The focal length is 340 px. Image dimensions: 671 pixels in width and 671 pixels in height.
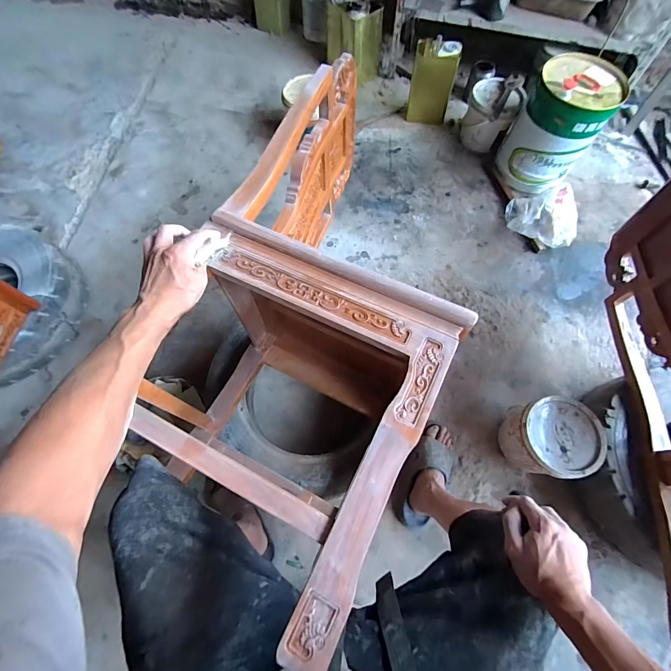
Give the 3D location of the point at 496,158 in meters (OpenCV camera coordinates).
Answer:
(0.622, -0.685, 1.333)

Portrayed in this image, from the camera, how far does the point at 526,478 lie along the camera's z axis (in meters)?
0.931

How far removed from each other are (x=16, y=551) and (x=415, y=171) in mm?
1461

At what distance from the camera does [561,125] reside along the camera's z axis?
1.066 meters

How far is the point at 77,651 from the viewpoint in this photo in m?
0.220

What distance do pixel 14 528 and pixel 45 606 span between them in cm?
6.0

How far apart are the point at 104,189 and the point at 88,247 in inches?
10.46

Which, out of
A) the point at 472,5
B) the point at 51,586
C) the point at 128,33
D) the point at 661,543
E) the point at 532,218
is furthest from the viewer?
the point at 128,33

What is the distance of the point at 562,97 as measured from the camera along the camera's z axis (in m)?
1.025

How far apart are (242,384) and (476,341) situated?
28.61 inches

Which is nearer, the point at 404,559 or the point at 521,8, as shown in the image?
the point at 404,559

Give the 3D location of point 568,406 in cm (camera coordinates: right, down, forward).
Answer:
(57.1, 17.3, 85.2)

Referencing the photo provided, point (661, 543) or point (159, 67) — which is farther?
point (159, 67)

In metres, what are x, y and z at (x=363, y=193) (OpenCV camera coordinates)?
(0.106, -0.541, 1.313)

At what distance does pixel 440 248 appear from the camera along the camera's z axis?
4.008 feet

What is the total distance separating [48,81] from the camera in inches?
59.11

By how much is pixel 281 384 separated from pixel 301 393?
0.067 meters

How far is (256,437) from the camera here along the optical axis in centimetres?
82.5

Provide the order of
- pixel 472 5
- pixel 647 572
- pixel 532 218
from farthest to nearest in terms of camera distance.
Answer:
pixel 472 5, pixel 532 218, pixel 647 572

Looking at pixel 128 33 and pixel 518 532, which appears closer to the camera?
pixel 518 532

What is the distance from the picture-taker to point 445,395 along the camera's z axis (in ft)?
3.351

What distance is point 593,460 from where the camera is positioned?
2.629 feet

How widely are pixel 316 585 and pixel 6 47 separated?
2.526m
